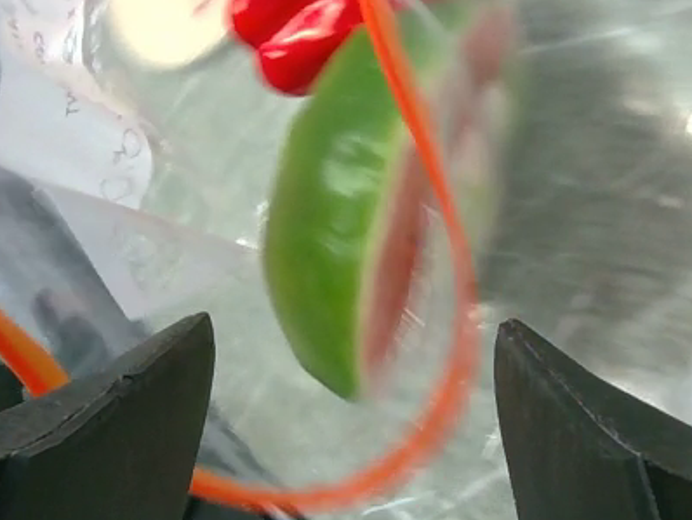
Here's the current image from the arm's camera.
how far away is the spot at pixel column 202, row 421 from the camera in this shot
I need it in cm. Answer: Looks like 15 centimeters.
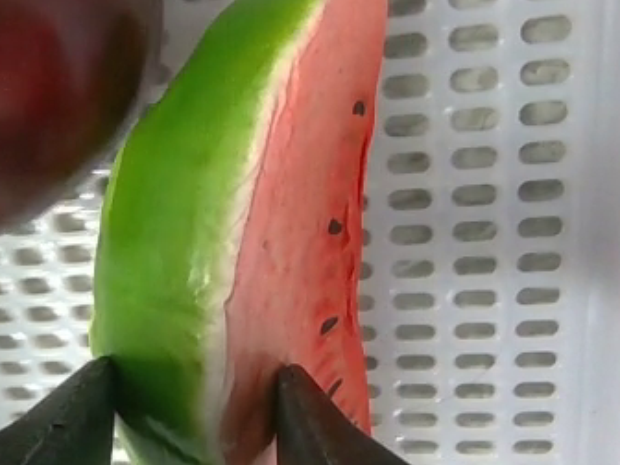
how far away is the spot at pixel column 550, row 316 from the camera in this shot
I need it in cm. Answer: Looks like 20 centimeters.
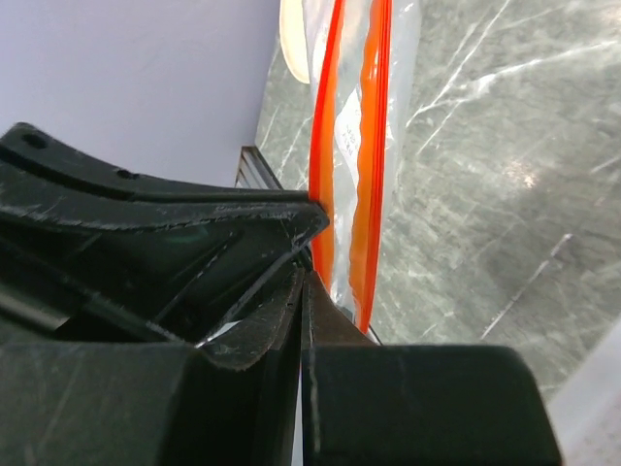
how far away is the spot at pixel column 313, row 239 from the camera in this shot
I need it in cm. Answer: Looks like 17 centimeters.
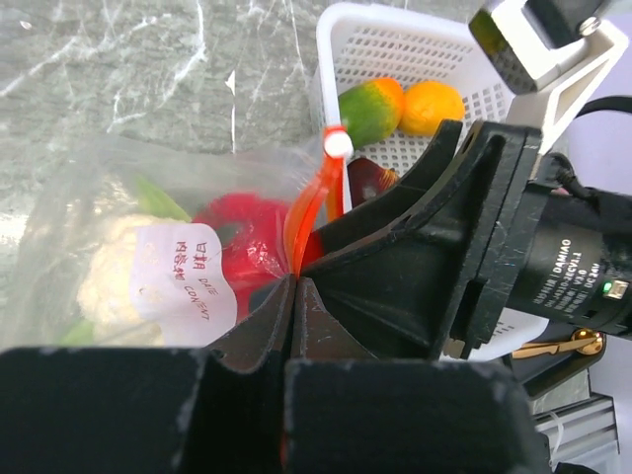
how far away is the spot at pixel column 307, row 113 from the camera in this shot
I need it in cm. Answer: Looks like 44 centimeters.
